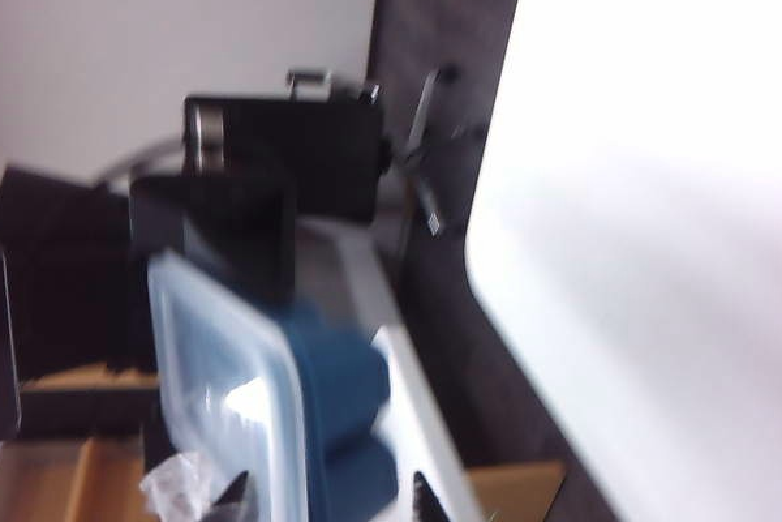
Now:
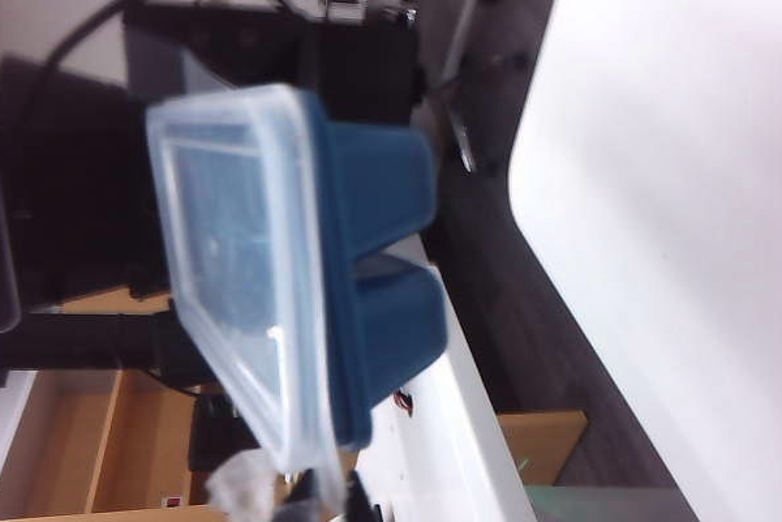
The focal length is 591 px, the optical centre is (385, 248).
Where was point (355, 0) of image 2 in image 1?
[321, 78]
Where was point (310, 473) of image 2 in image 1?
on the gripper
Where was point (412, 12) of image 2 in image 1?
[375, 89]
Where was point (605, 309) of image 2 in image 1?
[555, 367]
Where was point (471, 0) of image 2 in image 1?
[430, 79]
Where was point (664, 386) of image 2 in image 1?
[608, 435]
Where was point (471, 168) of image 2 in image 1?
[438, 233]
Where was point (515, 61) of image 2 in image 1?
[473, 135]
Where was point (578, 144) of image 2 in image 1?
[522, 218]
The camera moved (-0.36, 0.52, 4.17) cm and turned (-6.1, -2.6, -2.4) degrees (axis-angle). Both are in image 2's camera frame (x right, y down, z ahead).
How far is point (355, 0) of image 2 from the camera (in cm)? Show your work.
In image 1: (321, 78)
Lens distortion: small
Corrected for the turn = (321, 78) rotated by (6.1, 2.6, 2.4) degrees = (355, 6)
Disparity in y = 6 - 0 = 6 px, too small to triangulate
Depth by eye ~ 218.9 cm
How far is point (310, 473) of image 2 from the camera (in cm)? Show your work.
In image 1: it moves with the camera, so can't triangulate
Depth by eye ~ 9.2 cm
